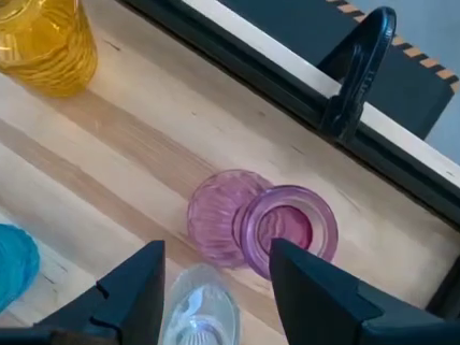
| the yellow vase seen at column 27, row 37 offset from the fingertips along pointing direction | 10 centimeters |
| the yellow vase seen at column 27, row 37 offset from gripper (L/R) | left by 9 centimeters |
